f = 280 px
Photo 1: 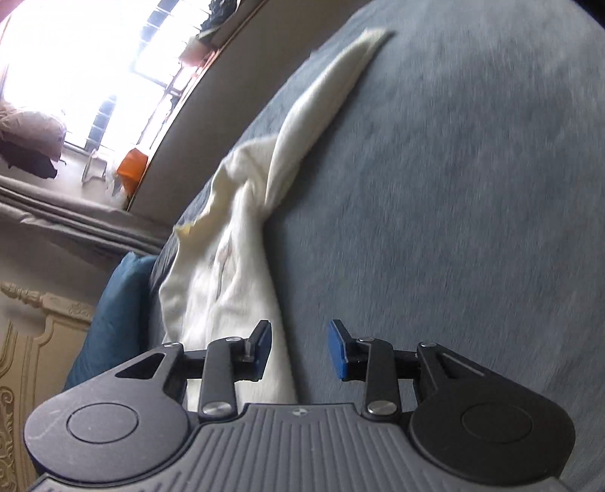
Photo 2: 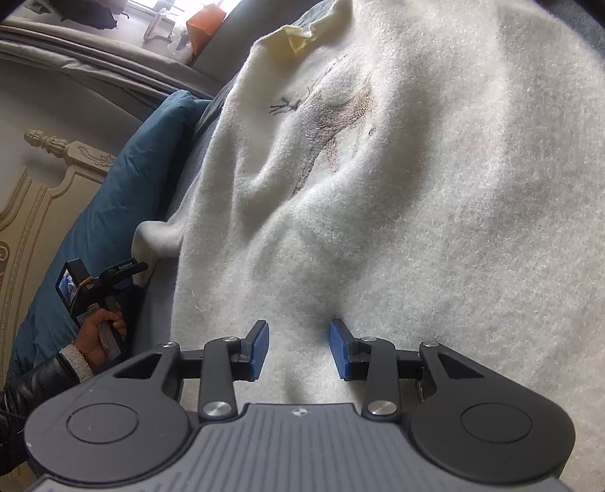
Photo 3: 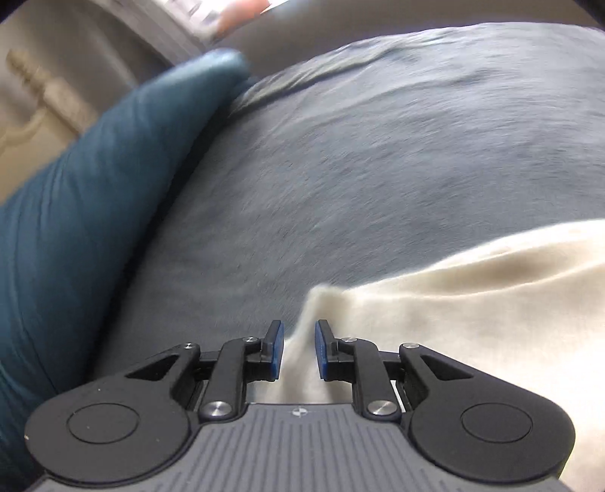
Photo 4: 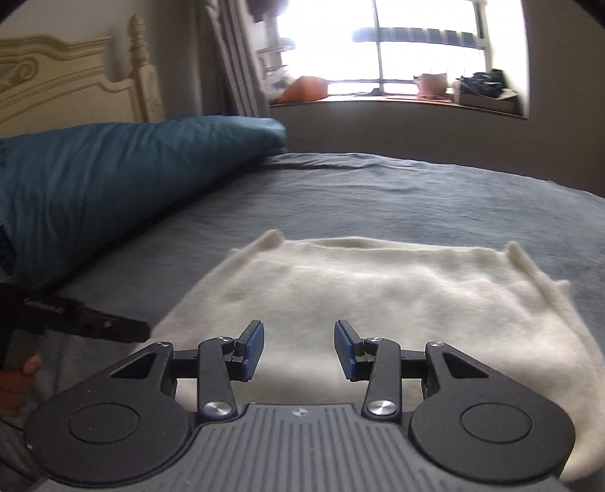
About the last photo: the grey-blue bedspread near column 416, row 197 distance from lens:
51.2 cm.
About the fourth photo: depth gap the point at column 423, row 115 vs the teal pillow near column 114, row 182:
69.7 cm.
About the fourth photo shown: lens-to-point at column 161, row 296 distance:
34.9 cm.
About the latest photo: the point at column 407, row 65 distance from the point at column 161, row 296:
202.7 cm.
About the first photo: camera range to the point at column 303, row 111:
37.8 cm.
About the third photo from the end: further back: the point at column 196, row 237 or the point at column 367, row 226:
The point at column 196, row 237.
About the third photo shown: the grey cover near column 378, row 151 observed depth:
25.0 cm.
